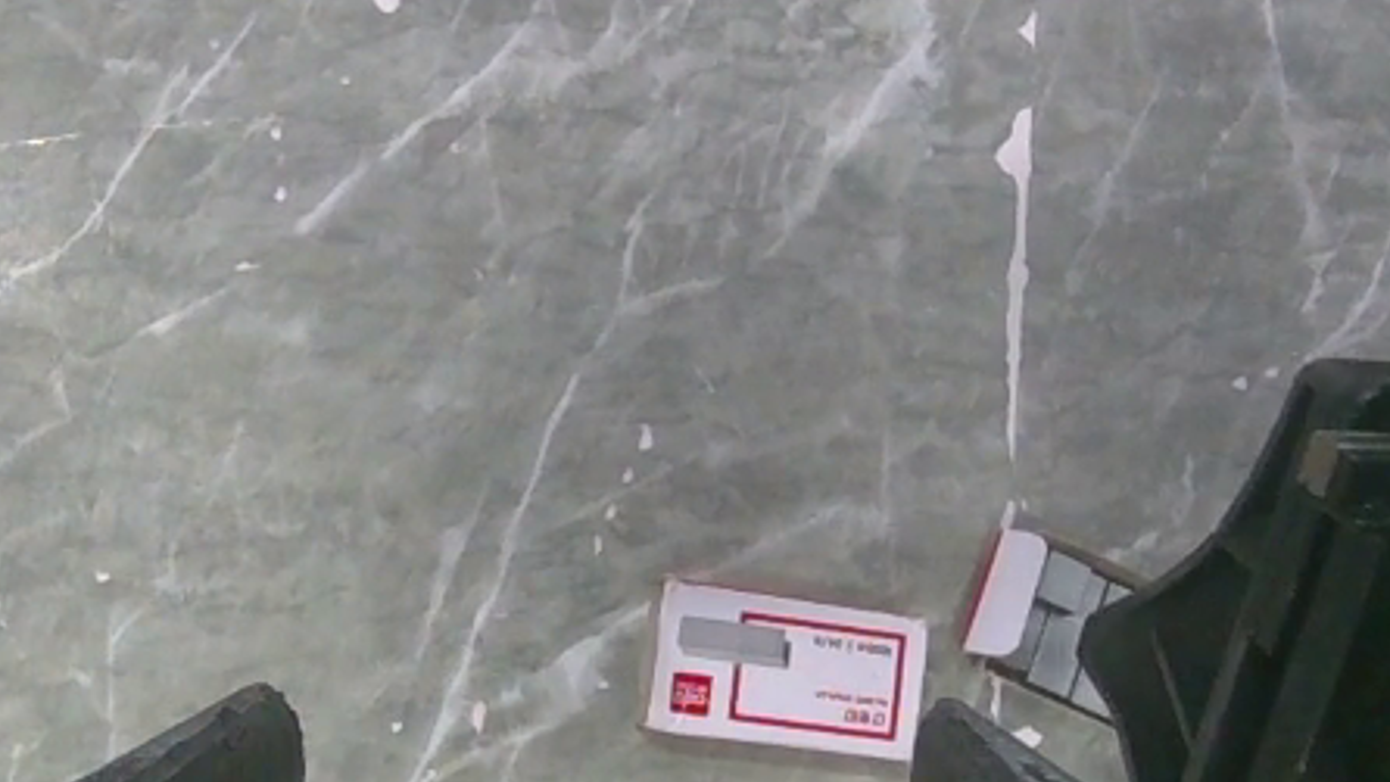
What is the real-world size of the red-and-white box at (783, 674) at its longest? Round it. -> 7 centimetres
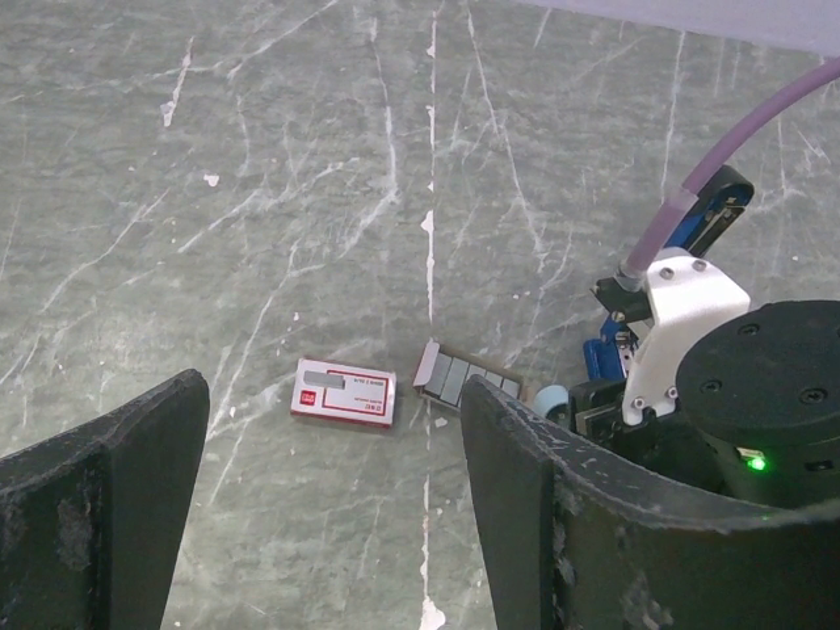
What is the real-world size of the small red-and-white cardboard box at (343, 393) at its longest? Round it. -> 7 centimetres
